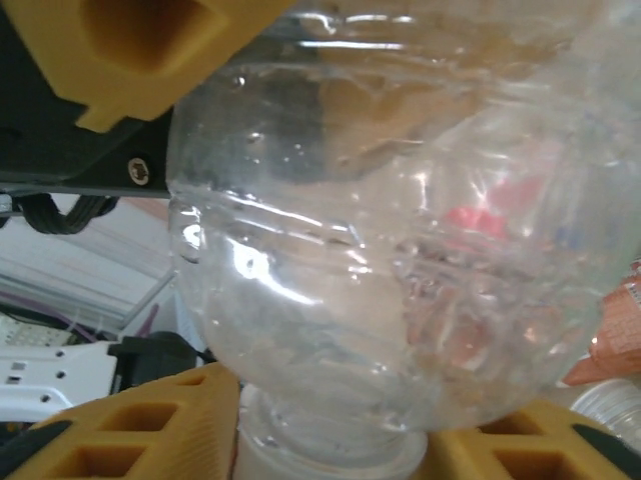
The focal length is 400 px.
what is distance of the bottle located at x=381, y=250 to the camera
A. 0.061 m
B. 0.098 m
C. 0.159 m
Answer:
A
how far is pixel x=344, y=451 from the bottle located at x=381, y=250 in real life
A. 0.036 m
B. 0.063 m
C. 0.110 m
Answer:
A
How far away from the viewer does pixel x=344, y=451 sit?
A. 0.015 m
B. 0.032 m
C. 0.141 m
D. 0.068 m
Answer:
D
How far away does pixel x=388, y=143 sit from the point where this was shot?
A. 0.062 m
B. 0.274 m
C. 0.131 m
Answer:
A
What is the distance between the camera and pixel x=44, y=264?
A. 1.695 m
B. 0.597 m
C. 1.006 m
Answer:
B
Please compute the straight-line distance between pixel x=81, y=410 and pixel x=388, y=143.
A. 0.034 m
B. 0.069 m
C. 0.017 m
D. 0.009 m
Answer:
B
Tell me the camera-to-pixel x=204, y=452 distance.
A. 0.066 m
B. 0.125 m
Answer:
A
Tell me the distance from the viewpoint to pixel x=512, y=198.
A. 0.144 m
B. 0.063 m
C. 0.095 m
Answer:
B
